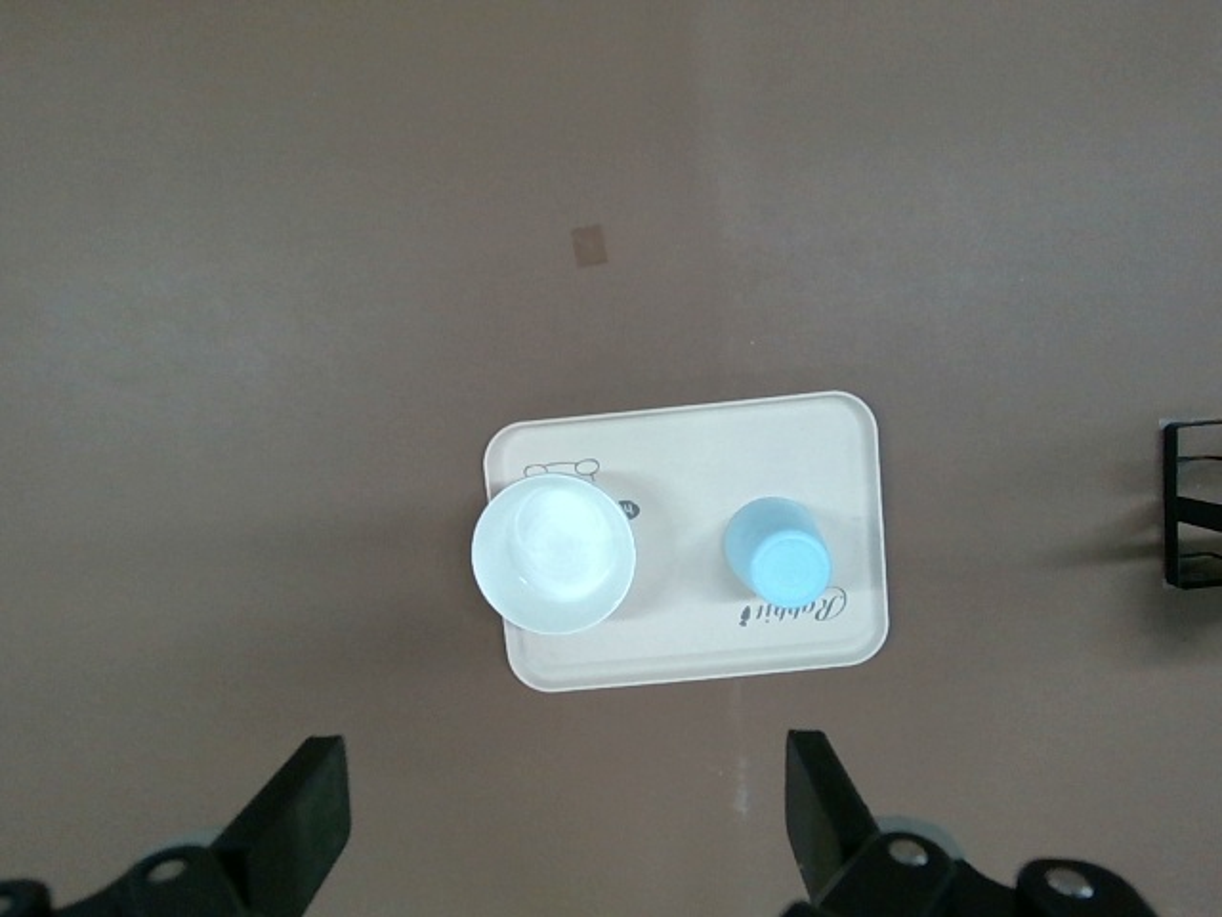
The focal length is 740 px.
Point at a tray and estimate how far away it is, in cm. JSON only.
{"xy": [680, 467], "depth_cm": 58.5}
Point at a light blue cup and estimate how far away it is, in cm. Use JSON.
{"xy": [774, 545], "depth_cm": 49.6}
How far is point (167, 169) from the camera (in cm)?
56.9
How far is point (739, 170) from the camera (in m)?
0.56
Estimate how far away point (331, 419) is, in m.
0.59
